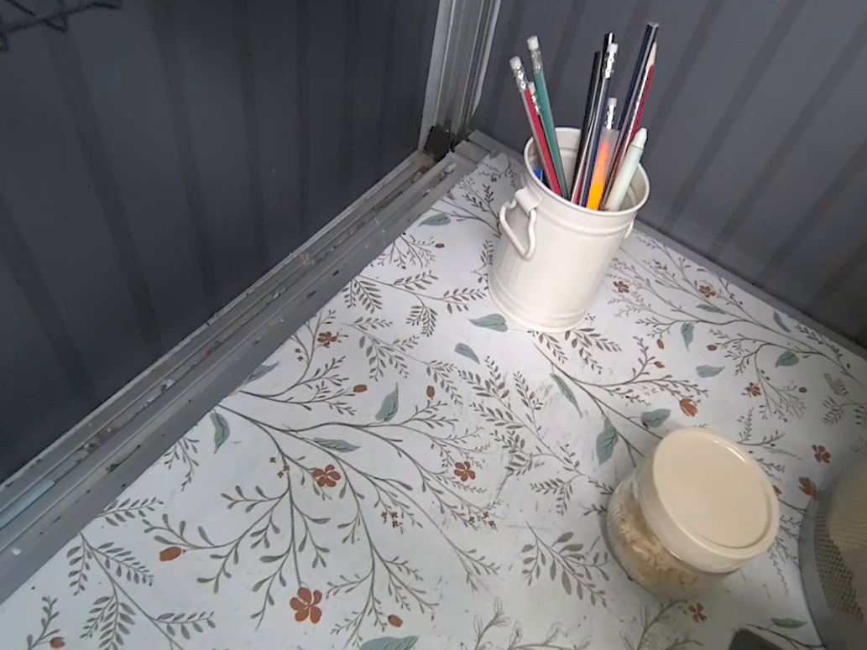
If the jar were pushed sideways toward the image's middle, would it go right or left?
left

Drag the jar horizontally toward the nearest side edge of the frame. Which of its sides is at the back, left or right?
left

